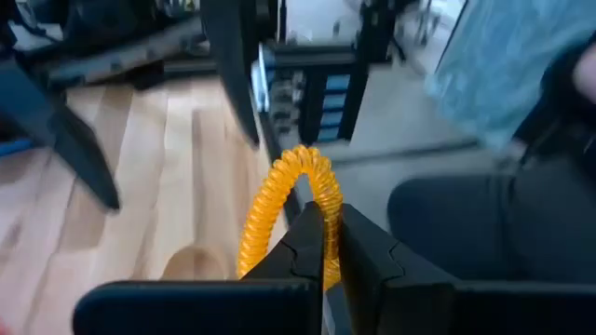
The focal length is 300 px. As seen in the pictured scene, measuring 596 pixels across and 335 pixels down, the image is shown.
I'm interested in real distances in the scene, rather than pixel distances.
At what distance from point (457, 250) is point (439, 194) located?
12.5 cm

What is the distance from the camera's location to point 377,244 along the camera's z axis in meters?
0.074

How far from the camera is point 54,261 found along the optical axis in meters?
0.276

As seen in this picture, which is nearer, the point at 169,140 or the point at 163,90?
the point at 169,140

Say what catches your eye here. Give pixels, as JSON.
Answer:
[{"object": "yellow coil ring", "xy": [291, 199]}]

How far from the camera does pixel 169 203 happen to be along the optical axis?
0.331 m

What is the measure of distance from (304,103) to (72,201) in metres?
0.403

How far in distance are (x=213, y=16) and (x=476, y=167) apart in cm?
183.0

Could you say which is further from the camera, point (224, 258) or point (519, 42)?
point (519, 42)

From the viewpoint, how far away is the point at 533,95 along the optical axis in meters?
1.572

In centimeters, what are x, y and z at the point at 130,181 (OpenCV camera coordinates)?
(-19.7, 1.4, 34.8)

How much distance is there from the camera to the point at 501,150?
1794 mm

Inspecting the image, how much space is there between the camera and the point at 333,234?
0.298 ft

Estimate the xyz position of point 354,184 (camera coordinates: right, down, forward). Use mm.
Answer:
(272, 75, 1517)

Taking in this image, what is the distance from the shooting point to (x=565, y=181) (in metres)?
0.540

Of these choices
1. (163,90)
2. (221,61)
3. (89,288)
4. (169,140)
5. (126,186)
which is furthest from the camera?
(163,90)

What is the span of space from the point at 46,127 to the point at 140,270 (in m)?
0.180

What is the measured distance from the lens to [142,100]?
18.15 inches
